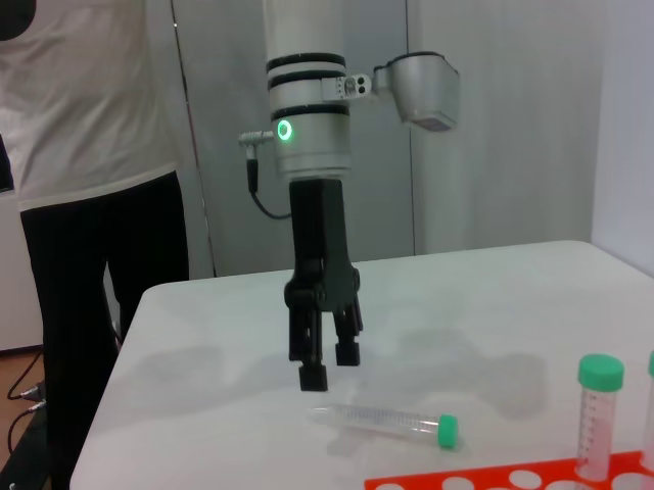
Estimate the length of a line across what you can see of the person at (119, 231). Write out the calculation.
Real size ~ 27.9 cm
Endpoints: (26, 246), (184, 222)
Apparent size = sqrt((184 - 26)**2 + (246 - 222)**2) = 160 px
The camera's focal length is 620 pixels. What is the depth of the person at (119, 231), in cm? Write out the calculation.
Distance = focal length * real size / apparent size = 620 * 27.9 / 160 = 108.1 cm
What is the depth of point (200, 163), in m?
1.997
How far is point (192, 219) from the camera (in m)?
2.074
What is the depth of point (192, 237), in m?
2.100
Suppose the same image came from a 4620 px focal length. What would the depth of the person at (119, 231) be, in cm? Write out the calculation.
Distance = focal length * real size / apparent size = 4620 * 27.9 / 160 = 805.6 cm
